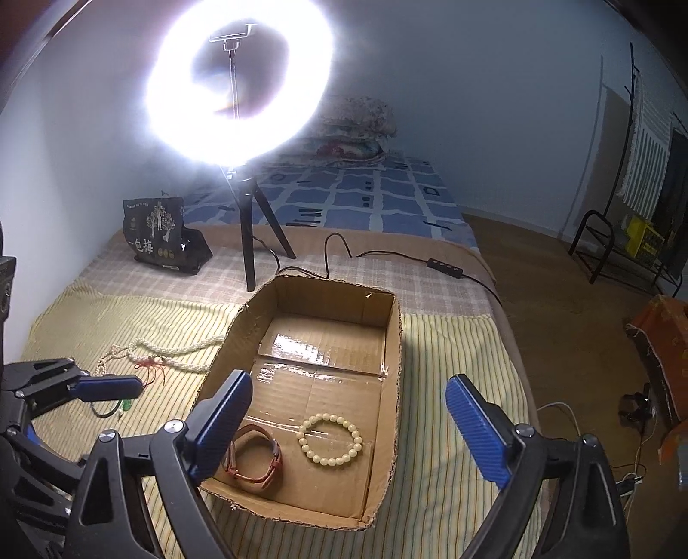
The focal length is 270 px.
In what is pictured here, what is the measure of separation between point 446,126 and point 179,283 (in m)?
1.569

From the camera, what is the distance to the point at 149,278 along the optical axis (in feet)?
1.397

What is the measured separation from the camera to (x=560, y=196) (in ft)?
4.319

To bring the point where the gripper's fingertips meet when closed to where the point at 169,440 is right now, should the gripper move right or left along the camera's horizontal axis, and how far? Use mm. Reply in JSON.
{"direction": "left", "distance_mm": 57}

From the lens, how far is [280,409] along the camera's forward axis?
263 millimetres

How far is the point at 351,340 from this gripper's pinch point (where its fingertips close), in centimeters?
20.7

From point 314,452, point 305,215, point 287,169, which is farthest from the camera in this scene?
point 287,169

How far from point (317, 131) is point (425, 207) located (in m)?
0.573

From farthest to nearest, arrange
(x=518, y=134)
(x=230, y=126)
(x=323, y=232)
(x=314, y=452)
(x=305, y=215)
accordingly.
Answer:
(x=518, y=134)
(x=305, y=215)
(x=323, y=232)
(x=230, y=126)
(x=314, y=452)

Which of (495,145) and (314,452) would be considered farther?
(495,145)

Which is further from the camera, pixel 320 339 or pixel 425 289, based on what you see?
pixel 425 289

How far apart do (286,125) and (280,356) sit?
301mm

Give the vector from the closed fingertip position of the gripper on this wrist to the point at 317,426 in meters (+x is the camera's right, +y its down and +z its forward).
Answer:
(-0.031, 0.096, 0.122)

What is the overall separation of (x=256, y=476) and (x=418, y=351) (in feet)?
0.796

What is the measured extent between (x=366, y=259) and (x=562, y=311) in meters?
1.060

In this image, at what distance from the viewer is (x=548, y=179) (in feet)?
4.167

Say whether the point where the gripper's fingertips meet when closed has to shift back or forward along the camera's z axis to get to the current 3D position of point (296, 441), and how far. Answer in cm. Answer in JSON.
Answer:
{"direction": "forward", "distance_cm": 10.8}

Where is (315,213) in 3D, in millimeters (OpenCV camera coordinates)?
(-82, -227, 674)

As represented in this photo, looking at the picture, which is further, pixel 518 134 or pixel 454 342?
pixel 518 134

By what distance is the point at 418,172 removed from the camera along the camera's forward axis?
109.6 cm

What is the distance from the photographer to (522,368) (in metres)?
0.327

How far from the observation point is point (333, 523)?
154mm

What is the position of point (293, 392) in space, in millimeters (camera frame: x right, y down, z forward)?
(-60, 105, 280)

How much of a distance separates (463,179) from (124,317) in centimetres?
177.3

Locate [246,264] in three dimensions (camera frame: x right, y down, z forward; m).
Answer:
(-0.166, -0.057, 0.415)

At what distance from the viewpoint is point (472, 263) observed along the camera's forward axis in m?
0.507

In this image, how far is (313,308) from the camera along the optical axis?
0.355 metres
